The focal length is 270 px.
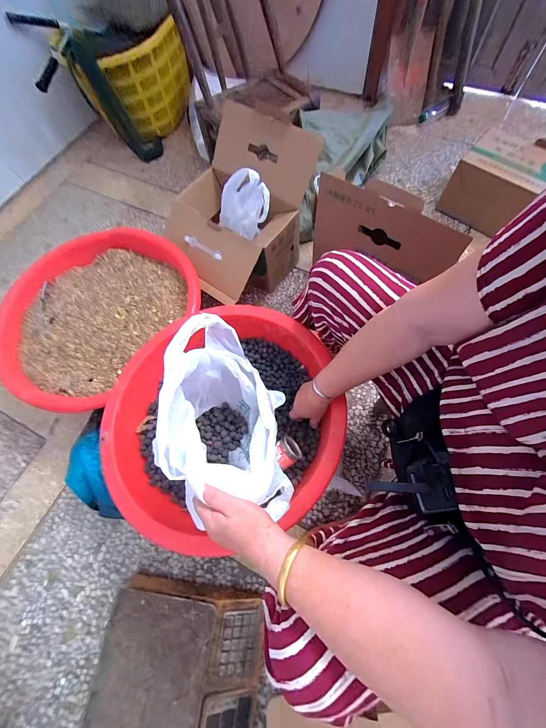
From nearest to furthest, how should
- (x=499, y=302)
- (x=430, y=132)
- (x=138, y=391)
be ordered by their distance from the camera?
(x=499, y=302), (x=138, y=391), (x=430, y=132)

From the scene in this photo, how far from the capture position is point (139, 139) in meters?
1.44

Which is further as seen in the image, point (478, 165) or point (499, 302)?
point (478, 165)

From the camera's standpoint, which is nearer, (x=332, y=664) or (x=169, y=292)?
(x=332, y=664)

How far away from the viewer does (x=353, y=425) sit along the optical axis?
2.667ft

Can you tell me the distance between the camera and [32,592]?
0.74m

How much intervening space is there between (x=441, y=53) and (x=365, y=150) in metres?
0.69

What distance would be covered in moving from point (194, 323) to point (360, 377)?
280 millimetres

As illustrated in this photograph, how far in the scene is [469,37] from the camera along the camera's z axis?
1.13m

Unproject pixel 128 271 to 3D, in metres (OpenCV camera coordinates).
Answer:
(-0.455, -0.294, 0.901)

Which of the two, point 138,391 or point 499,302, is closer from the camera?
point 499,302

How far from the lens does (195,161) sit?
4.832ft

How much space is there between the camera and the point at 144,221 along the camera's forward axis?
128.7 cm

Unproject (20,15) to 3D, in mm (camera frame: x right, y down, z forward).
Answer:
(-1100, -1528, 1304)

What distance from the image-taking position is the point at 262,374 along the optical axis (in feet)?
2.28

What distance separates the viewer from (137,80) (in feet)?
4.34

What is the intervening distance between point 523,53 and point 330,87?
83.9 centimetres

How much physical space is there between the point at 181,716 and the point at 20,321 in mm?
1101

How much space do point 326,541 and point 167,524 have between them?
11.68 inches

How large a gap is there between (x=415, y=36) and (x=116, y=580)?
2173 millimetres

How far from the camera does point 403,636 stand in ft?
0.69

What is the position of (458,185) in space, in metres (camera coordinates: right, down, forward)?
(0.699, -0.665, 0.992)

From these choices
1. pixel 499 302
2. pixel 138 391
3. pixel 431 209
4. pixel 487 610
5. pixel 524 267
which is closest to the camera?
pixel 524 267
